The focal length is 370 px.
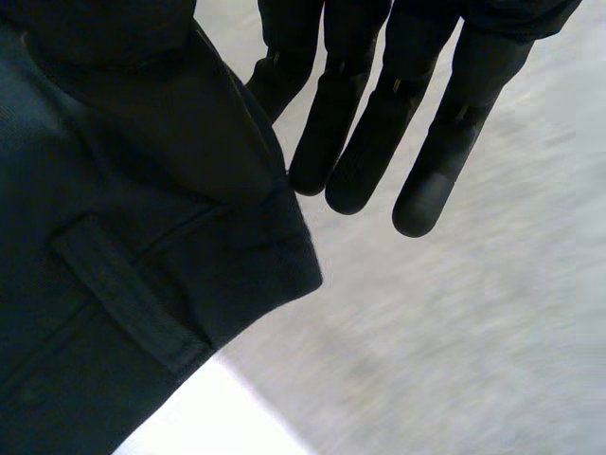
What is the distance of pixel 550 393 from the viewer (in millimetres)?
523

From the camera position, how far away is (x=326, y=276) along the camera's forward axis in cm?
57.7

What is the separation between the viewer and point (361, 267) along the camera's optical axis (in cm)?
56.8

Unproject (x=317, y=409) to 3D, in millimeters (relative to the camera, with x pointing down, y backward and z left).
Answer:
(289, -578, -28)

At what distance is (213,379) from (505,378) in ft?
1.398

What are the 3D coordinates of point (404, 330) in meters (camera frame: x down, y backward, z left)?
(0.158, -0.557, -0.157)

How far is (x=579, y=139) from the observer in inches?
20.44

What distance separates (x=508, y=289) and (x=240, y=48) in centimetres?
55.2

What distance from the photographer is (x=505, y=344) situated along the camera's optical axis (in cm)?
53.3

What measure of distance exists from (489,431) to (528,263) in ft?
0.824

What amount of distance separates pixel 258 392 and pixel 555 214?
1.701 feet

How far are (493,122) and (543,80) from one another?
9.0 centimetres

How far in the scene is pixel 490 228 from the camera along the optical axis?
1.765 feet

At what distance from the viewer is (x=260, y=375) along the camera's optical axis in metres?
0.594

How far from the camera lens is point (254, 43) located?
59.9 centimetres

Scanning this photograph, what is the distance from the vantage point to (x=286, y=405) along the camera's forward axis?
1.924 feet

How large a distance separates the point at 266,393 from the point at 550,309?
0.440 m

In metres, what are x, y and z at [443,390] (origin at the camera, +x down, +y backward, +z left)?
(0.244, -0.547, -0.212)
